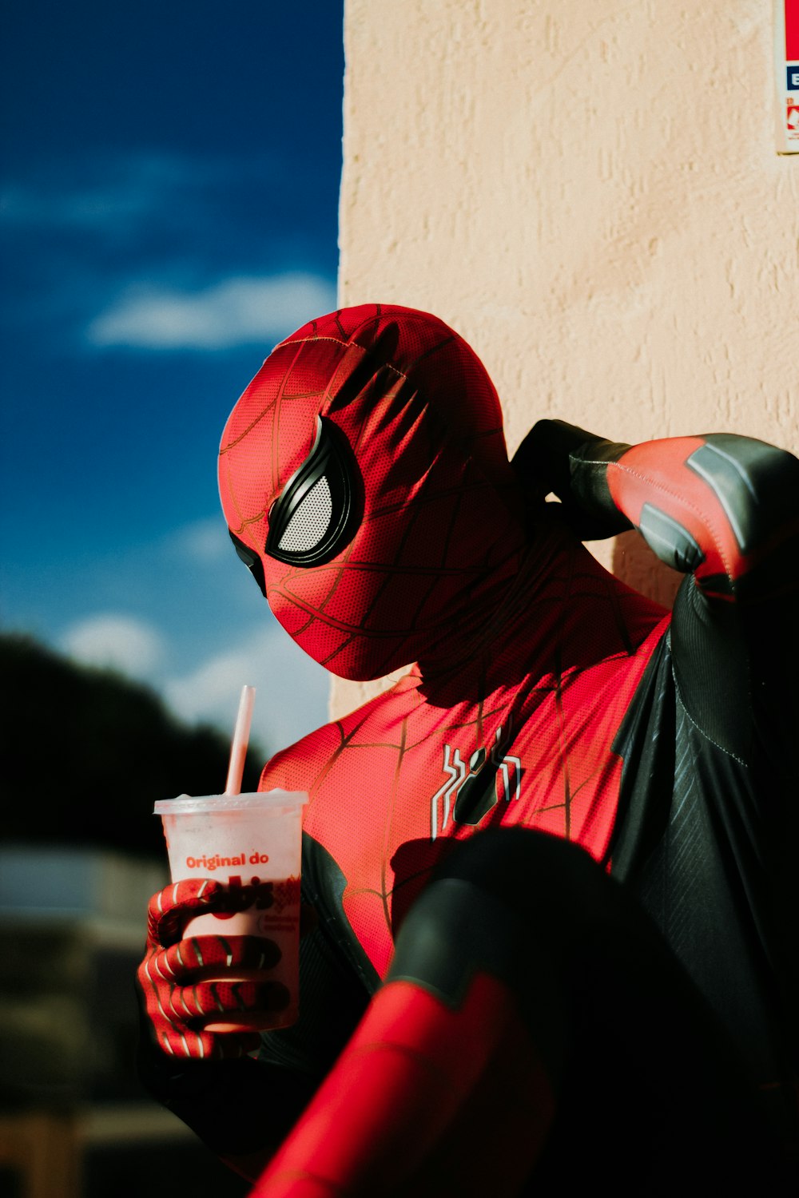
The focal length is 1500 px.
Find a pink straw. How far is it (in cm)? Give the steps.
Location: (240, 740)
Opposite edges: (232, 793), (249, 687)
Size in the image = √((249 - 232)² + (793 - 687)²) = 107 px
Real size ≈ 7.0 cm
Distance from the camera = focal length · real size / size in the image = 1500 · 7.0 / 107 = 98.1 cm
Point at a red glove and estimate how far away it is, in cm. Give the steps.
Location: (204, 977)
Opposite edges: (175, 882), (228, 1057)
Size in the image = √((228 - 175)² + (1057 - 882)²) = 183 px
Real size ≈ 11.0 cm
Distance from the camera = focal length · real size / size in the image = 1500 · 11.0 / 183 = 90.2 cm
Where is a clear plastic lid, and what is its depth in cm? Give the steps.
Location: (230, 802)
Opposite edges: (153, 807), (307, 797)
Size in the image = √((307 - 153)² + (807 - 797)²) = 154 px
Real size ≈ 9.4 cm
Distance from the camera = focal length · real size / size in the image = 1500 · 9.4 / 154 = 91.6 cm
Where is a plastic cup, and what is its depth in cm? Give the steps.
Location: (248, 874)
Opposite edges: (222, 795), (284, 1025)
Size in the image = √((284 - 222)² + (1025 - 795)²) = 238 px
Real size ≈ 14.5 cm
Distance from the camera = focal length · real size / size in the image = 1500 · 14.5 / 238 = 91.4 cm
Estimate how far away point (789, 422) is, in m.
1.21
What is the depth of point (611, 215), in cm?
127.2
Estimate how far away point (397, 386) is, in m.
0.96
